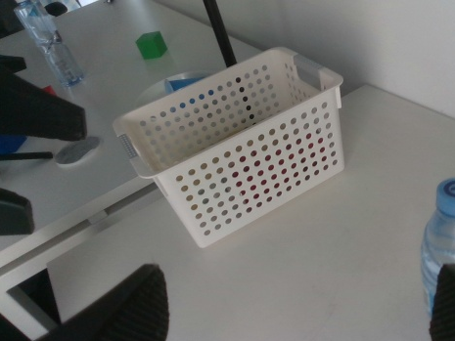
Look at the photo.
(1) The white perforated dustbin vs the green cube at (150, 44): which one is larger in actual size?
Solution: white perforated dustbin
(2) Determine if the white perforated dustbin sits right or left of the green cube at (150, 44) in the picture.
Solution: right
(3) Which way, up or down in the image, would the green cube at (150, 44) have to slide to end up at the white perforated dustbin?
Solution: down
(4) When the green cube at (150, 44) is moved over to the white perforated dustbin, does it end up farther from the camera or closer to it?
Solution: closer
